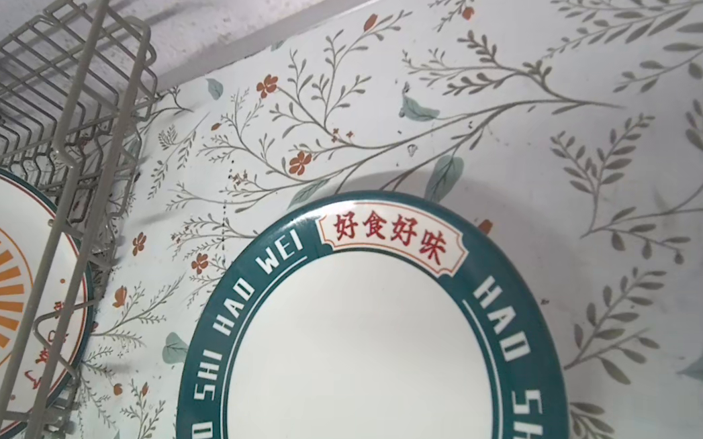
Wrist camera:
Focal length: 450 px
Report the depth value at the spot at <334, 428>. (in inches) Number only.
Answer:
7.9
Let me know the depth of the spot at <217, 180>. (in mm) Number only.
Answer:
308
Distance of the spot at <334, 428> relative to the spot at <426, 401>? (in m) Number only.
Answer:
0.044
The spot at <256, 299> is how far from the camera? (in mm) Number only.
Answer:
242
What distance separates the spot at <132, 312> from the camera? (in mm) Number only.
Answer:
300
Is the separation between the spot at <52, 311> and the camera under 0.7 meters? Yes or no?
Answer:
yes
